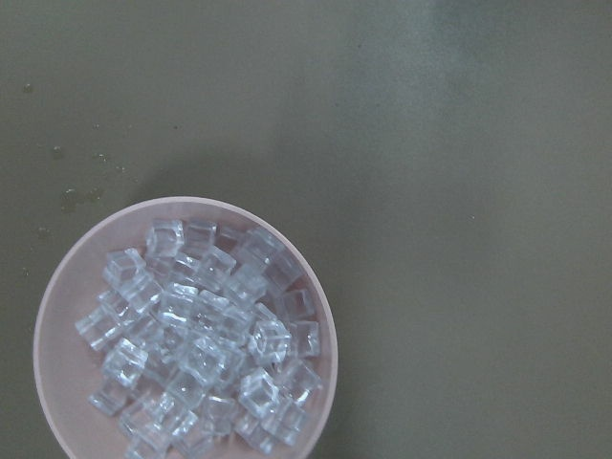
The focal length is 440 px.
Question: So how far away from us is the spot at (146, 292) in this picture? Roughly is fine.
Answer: 32cm

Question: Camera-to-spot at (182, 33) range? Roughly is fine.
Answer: 39cm

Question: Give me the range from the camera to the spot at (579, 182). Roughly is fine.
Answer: 35cm

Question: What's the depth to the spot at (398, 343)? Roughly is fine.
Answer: 36cm

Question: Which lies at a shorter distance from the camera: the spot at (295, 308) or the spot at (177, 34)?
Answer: the spot at (295, 308)

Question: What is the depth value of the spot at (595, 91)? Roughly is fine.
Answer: 35cm

